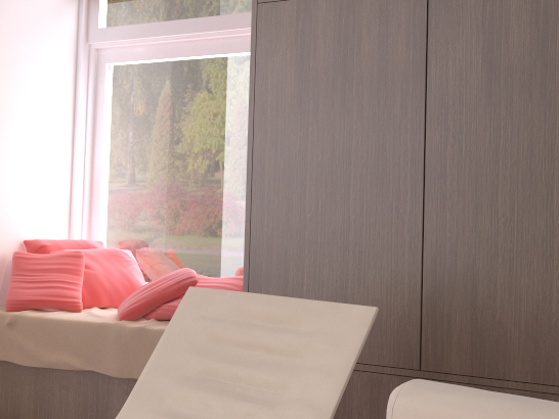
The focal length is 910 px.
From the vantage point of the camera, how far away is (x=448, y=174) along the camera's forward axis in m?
3.06

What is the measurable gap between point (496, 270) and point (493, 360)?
0.29 metres

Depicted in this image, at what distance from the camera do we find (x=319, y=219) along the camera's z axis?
3.29 m

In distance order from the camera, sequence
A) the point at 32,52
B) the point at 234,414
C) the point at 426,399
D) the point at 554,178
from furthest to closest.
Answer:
the point at 32,52
the point at 554,178
the point at 234,414
the point at 426,399

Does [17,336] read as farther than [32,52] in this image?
No

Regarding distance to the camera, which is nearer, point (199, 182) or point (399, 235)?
point (399, 235)

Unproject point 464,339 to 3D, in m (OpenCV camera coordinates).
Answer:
(0.61, 0.43, 3.02)

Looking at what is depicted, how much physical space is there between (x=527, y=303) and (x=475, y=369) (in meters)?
0.28

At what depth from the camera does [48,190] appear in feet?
14.7

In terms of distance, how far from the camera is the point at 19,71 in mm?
4300

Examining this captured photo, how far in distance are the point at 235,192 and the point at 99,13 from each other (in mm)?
1233

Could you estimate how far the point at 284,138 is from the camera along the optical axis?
337 cm

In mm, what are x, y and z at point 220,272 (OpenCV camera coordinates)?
(-281, 299, 4333)

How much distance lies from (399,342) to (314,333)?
835 mm

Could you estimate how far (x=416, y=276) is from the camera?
3108 mm

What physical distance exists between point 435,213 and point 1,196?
2157mm

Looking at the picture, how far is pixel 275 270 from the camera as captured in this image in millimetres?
3370

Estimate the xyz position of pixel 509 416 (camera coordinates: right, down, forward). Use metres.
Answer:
(0.28, 0.25, 1.11)

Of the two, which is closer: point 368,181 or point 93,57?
point 368,181

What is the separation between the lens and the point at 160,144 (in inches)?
178

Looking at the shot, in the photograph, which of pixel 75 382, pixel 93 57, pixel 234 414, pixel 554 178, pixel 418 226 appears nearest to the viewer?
pixel 234 414

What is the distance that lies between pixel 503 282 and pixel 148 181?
7.00 feet

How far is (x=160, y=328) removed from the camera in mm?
3605
